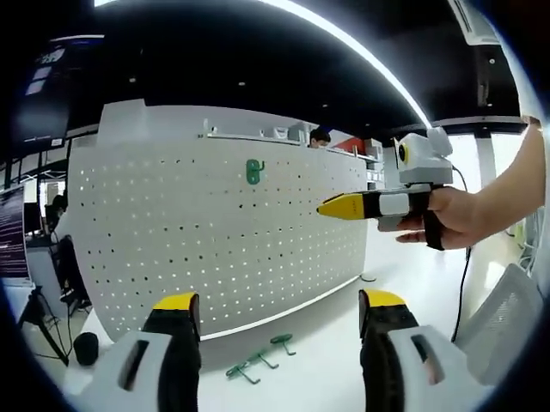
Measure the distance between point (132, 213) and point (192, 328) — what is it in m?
0.234

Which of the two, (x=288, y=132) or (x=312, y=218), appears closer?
(x=312, y=218)

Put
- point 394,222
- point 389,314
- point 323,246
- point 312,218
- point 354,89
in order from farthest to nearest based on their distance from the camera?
1. point 354,89
2. point 323,246
3. point 312,218
4. point 394,222
5. point 389,314

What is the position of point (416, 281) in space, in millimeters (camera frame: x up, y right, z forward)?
(-222, 430, 408)

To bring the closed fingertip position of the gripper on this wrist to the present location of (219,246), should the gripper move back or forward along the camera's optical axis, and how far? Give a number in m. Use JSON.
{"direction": "forward", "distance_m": 0.165}

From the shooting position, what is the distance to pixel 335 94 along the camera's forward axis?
2.627 metres

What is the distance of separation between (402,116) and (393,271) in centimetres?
440.3

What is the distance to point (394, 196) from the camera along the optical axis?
0.155m

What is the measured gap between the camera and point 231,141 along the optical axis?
0.288 metres

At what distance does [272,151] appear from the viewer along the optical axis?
1.086ft

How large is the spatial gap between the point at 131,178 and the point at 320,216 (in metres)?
0.382

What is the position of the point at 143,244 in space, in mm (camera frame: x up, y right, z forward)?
(-54, -208, 222)

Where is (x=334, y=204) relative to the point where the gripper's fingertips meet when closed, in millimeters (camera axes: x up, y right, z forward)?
(55, 57, 44)

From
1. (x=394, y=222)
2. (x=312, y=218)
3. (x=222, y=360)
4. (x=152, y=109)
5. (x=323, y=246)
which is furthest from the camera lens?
(x=152, y=109)

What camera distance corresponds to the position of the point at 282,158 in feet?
1.126

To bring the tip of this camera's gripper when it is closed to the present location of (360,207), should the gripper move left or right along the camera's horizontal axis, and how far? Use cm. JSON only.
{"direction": "right", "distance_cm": 8.2}

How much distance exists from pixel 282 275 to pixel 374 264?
1.407 feet

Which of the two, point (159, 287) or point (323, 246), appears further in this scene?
point (323, 246)

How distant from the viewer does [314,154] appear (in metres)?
0.387

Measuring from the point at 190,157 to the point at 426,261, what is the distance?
820mm

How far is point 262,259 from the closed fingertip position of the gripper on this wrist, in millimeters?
215

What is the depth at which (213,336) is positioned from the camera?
28.1cm

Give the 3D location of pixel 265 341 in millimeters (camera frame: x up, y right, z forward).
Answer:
(-253, -24, 281)

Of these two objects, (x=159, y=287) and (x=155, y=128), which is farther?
(x=155, y=128)

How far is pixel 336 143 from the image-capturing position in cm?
390.0

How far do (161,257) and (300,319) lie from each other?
307 mm

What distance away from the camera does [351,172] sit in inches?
18.09
